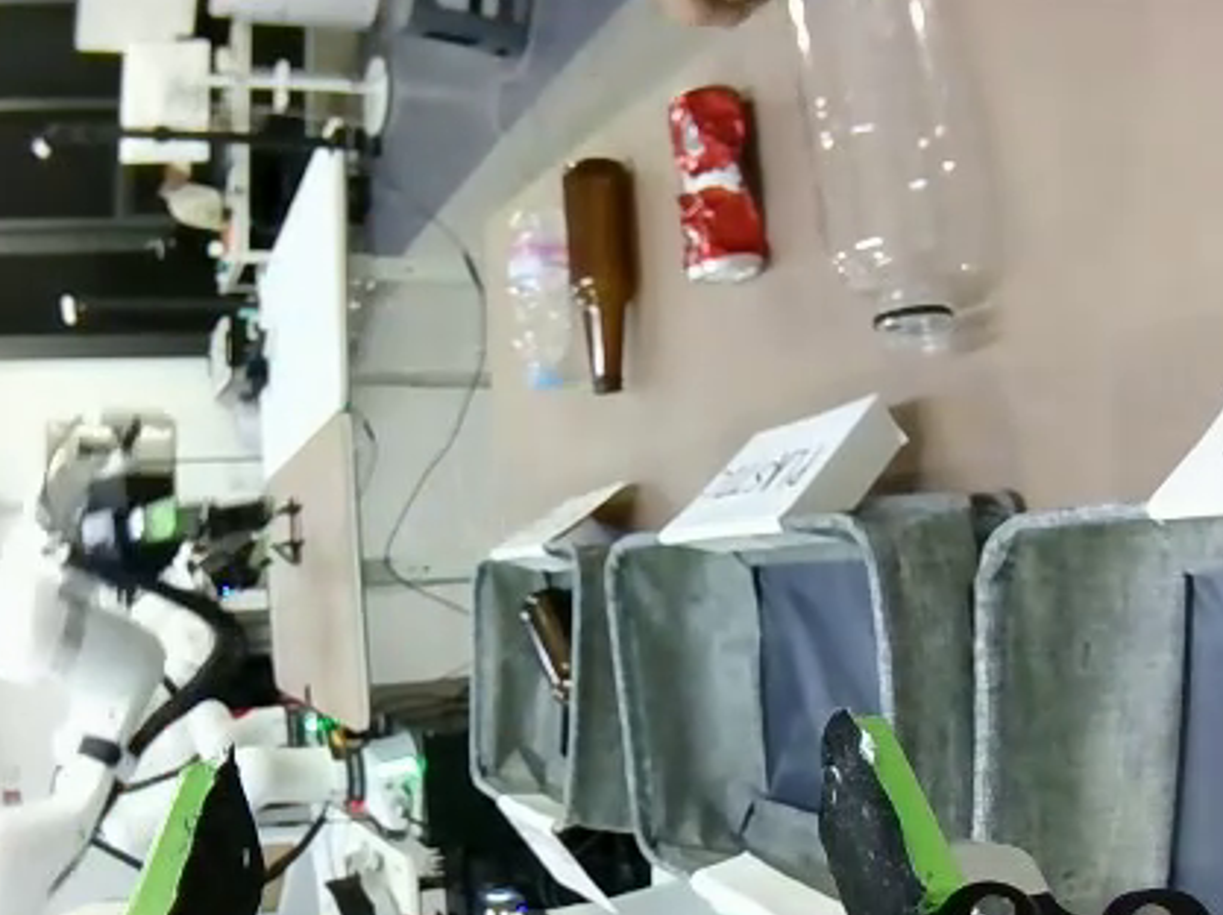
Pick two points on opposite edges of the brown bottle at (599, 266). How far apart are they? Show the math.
Physical span ~ 20.1 cm
Opposite edges: (599, 159), (599, 391)
Span in the image = 391 - 159 = 232 px
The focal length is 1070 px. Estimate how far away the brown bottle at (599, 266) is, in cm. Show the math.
Distance from the camera = focal length * physical span / span in the image = 1070 * 20.1 / 232 = 92.7 cm
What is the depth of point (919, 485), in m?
0.56
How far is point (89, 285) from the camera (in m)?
5.80
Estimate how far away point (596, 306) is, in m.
0.88
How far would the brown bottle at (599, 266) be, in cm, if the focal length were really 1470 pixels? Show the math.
Distance from the camera = focal length * physical span / span in the image = 1470 * 20.1 / 232 = 127.4 cm
